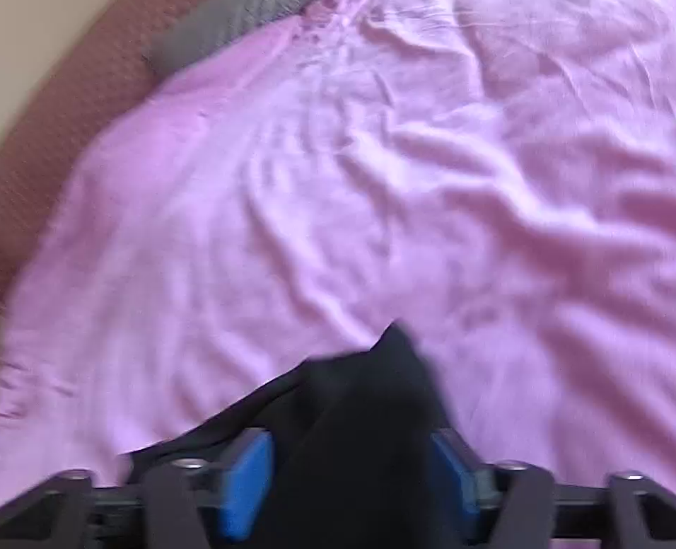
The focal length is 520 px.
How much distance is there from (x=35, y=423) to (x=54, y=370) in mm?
147

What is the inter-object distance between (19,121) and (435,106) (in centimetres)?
177.4

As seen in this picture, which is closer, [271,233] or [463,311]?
[463,311]

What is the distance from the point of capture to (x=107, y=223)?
1.132 metres

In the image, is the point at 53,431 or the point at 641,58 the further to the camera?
the point at 53,431

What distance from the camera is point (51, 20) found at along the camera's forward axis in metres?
1.615

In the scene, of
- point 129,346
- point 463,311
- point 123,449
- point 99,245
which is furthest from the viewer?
point 99,245

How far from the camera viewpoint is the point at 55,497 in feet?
0.250

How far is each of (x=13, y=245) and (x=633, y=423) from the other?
194.0 cm

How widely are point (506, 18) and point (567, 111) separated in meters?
0.217

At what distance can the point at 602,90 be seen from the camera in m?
0.287

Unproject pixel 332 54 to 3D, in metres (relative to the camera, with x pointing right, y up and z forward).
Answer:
(-0.009, 0.357, 0.807)

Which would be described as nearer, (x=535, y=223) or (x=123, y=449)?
(x=535, y=223)

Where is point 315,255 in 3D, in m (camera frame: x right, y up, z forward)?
(-0.016, 0.013, 0.374)

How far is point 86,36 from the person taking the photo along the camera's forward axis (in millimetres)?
1608

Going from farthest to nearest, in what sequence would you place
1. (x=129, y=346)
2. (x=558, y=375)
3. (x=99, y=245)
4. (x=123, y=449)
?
(x=99, y=245)
(x=129, y=346)
(x=123, y=449)
(x=558, y=375)

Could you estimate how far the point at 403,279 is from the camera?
298mm

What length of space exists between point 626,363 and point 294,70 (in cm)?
87.0

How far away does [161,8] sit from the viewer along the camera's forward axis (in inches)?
60.86

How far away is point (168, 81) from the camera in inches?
54.43

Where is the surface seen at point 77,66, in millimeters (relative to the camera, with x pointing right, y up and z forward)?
(-905, 743, 1589)

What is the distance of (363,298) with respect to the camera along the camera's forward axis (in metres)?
0.309

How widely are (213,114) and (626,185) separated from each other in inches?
43.55
